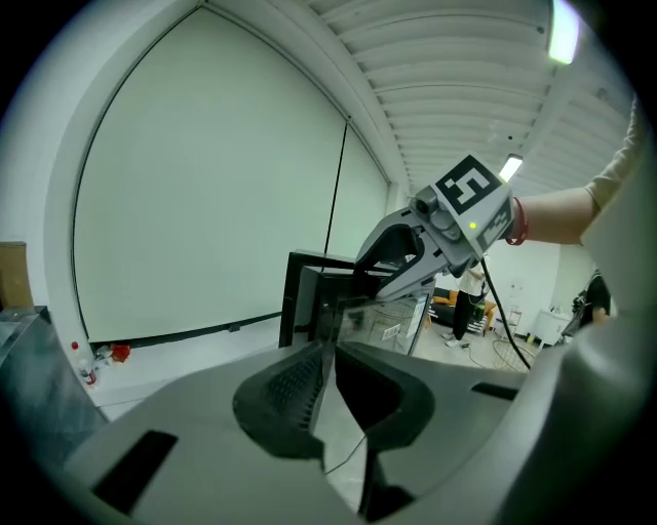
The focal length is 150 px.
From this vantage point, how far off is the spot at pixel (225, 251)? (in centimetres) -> Roughly 81.1 centimetres.
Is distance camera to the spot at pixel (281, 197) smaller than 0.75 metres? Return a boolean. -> False
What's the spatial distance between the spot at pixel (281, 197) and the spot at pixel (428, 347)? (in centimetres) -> Roughly 251.1 centimetres.
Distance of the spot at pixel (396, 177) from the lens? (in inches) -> Roughly 102.2 inches.
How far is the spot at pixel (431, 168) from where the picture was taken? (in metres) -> Roughly 2.332 metres.
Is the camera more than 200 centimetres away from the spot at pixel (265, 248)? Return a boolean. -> False
